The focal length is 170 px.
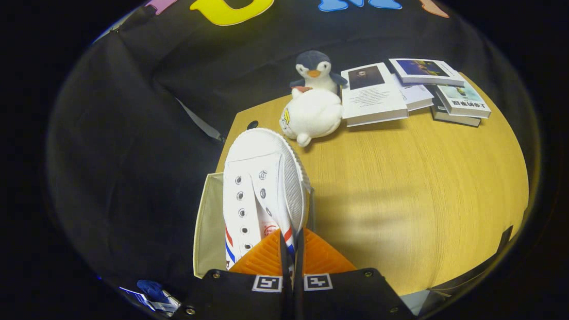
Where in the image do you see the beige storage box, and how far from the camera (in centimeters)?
(208, 231), 29.9 centimeters

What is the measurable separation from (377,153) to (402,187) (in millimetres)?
117

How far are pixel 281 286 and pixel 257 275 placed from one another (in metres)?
0.015

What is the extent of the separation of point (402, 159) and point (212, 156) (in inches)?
40.47

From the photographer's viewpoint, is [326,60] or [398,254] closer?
[398,254]

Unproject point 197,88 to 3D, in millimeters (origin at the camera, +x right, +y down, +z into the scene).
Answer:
(-475, -445, 757)

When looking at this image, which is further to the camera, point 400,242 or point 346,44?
point 346,44

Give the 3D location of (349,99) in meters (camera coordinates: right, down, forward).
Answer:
(0.179, -0.198, 0.422)

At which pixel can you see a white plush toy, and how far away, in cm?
[313, 114], 41.4 cm

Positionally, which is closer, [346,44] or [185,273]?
[346,44]

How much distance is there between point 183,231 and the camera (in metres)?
0.729

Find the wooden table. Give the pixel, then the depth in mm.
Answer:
(421, 189), 275 mm

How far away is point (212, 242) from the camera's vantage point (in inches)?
11.58

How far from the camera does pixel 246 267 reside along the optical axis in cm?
8.1

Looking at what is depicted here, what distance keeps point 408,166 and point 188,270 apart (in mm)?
1126

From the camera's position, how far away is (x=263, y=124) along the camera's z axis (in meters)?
0.662

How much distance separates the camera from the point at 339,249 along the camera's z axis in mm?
300

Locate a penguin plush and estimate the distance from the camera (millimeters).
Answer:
(316, 70), 405 millimeters

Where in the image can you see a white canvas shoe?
(262,189)

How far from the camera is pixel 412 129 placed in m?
0.351

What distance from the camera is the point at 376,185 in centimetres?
33.7

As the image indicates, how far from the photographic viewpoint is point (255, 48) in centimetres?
55.7
